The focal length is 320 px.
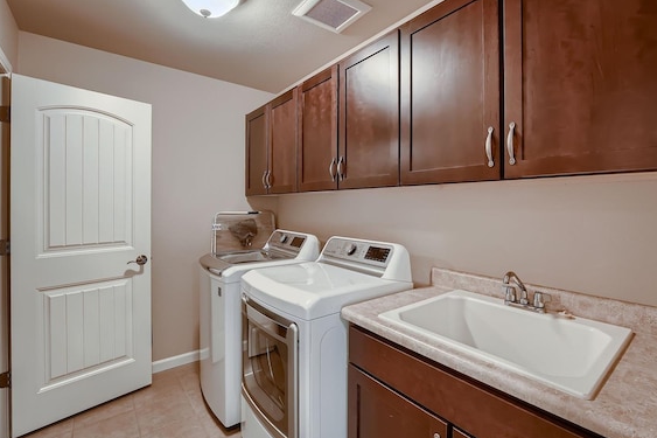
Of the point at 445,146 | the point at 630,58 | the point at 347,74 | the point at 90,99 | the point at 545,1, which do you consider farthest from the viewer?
the point at 90,99

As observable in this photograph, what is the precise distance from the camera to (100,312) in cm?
219

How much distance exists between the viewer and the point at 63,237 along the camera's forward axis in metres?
2.04

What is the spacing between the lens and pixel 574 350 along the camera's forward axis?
1.10 m

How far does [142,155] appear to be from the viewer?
2.32 metres

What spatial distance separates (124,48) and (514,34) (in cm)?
250

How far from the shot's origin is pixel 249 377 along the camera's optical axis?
5.74 ft

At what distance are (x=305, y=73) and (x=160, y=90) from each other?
1173 millimetres

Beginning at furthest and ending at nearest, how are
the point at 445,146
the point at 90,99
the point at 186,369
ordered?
1. the point at 186,369
2. the point at 90,99
3. the point at 445,146

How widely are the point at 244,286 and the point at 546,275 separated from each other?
1417mm

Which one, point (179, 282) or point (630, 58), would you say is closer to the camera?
point (630, 58)

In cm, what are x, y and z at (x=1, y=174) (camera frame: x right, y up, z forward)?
(-183, 25, 185)

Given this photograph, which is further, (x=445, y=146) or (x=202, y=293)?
(x=202, y=293)

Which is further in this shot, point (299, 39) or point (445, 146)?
point (299, 39)

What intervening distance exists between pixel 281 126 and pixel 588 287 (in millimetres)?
2024

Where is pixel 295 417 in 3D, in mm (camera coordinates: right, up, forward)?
(-130, -810, 1332)

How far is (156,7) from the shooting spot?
1784mm

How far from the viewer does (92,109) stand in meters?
2.11

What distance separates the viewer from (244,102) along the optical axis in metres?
2.97

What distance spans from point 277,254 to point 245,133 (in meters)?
1.21

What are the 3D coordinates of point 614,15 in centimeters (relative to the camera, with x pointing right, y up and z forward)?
(79, 56, 83)

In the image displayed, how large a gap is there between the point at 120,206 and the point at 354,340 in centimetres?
190

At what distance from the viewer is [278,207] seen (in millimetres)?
3177
